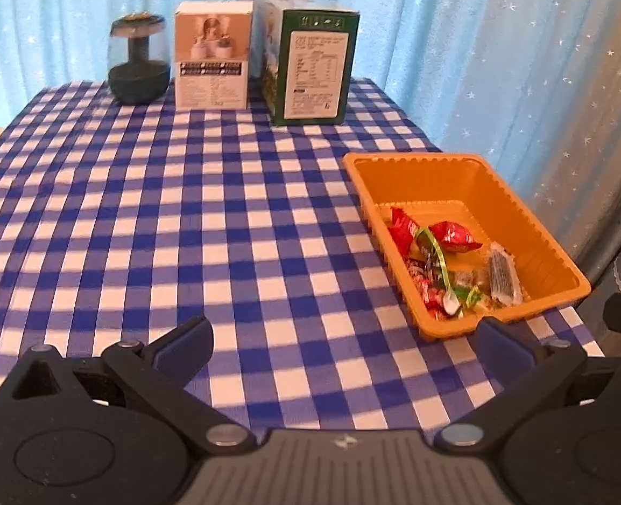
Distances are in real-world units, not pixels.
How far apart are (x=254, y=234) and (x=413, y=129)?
401mm

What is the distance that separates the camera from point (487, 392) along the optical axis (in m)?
0.339

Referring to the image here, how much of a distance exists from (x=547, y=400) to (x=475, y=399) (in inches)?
12.08

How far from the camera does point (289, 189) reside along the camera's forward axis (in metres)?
0.538

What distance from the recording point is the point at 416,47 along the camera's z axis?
0.891 meters

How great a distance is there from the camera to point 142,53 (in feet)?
2.127

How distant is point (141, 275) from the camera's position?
405 mm

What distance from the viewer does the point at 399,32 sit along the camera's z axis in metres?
0.864

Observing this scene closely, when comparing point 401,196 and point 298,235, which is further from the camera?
point 401,196

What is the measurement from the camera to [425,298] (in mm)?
387

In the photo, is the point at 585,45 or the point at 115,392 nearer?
the point at 115,392

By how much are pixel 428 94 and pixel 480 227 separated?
58.3 centimetres

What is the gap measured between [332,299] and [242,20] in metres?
0.488

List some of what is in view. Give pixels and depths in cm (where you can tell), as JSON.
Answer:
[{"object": "white box", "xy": [213, 56], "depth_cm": 62.2}, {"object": "clear-wrapped dark bar", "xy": [502, 277]}, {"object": "orange plastic tray", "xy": [544, 253], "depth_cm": 41.2}, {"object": "taller green box", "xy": [310, 59], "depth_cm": 58.4}]

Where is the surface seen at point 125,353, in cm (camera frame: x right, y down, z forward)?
(-4.6, 2.5, 9.0)

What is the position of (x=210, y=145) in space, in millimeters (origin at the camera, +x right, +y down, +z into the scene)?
(-157, -163, 595)

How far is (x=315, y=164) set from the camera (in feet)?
1.912

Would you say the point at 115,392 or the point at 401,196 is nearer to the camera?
the point at 115,392
